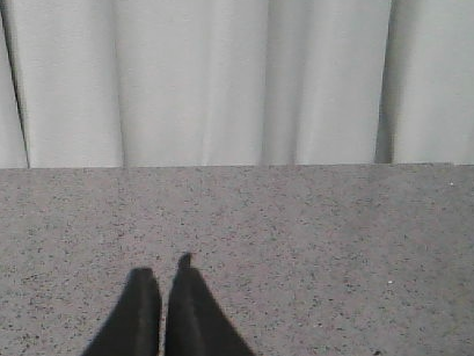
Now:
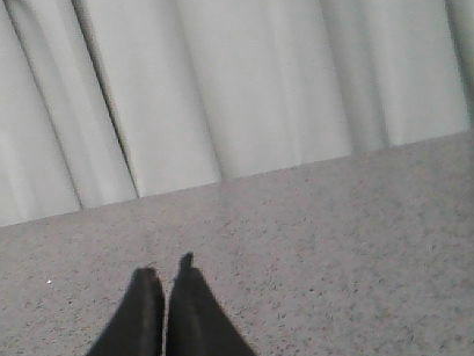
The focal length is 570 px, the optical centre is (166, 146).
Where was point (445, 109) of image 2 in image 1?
[356, 139]
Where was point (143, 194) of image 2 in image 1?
[35, 164]
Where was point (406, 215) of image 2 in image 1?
[299, 269]
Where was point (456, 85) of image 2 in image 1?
[373, 118]
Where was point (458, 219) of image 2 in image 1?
[346, 289]
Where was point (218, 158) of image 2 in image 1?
[124, 139]
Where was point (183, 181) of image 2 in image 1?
[82, 159]
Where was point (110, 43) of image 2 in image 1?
out of view
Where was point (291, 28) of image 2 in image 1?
[232, 30]
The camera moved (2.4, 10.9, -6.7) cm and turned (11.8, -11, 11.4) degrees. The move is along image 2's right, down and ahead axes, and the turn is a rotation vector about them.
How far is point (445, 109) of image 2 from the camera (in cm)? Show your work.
In image 1: (356, 139)
Lens distortion: small
Without the rotation = (356, 139) rotated by (-11.8, 11, -11.4) degrees = (497, 209)
Parallax in y = 209 - 109 = 100 px
Pixels from centre = 209 - 146 = 63 px
Depth = (focal length × move down - pixels from centre × move ahead) / parallax = (570 × 10.9 - 63 × (-6.7)) / 100 = (6213 - (-422.1)) / 100 = 6635.1 / 100 = 66.4 cm
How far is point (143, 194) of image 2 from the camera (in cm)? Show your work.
In image 1: (35, 164)
Lens distortion: small
Without the rotation = (35, 164) rotated by (-11.8, 11, -11.4) degrees = (162, 297)
Parallax in y = 297 - 194 = 103 px
Pixels from centre = 297 - 146 = 151 px
Depth = (focal length × move down - pixels from centre × move ahead) / parallax = (570 × 10.9 - 151 × (-6.7)) / 103 = (6213 - (-1011.7)) / 103 = 7224.7 / 103 = 70.1 cm
